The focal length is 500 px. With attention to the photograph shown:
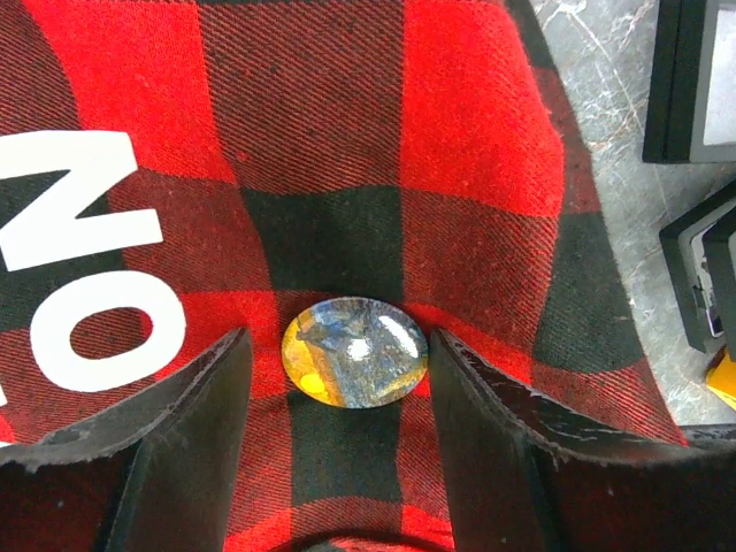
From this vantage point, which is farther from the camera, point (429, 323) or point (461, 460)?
point (429, 323)

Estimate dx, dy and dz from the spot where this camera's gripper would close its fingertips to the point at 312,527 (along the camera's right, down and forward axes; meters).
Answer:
(-0.009, 0.059, 0.003)

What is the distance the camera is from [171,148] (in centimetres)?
11.7

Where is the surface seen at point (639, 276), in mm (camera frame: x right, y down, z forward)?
(125, 0, 233)

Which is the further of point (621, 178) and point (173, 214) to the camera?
point (621, 178)

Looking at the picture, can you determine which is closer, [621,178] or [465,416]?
[465,416]

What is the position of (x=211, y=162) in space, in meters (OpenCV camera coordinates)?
(-0.038, -0.028, 0.119)

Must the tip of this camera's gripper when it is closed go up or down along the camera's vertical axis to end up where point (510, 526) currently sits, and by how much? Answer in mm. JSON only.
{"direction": "down", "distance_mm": 20}

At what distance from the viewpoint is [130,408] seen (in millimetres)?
86

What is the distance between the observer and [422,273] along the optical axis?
0.442 ft

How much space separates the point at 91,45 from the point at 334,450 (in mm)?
124

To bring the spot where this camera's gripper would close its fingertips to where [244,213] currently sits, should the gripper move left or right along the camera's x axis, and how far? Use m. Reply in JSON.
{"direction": "left", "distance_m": 0.024}

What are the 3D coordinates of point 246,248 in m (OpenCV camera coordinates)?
(-0.033, -0.007, 0.132)

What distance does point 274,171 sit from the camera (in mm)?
121

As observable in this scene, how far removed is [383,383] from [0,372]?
0.10m

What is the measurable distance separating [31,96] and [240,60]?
4.6 cm

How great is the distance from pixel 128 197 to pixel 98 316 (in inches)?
1.28

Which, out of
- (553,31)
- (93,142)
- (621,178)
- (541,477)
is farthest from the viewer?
(621,178)

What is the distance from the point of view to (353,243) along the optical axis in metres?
0.13

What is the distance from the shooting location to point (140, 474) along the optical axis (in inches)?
2.60

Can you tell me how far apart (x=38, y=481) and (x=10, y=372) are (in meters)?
0.10

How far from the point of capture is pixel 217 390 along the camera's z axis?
0.344 ft

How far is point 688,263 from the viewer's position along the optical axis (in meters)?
0.23

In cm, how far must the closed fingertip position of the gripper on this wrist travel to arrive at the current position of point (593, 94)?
14.6

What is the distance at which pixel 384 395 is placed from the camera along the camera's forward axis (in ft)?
0.46

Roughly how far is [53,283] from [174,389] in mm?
51

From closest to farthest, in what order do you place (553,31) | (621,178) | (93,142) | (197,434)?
(197,434)
(93,142)
(553,31)
(621,178)
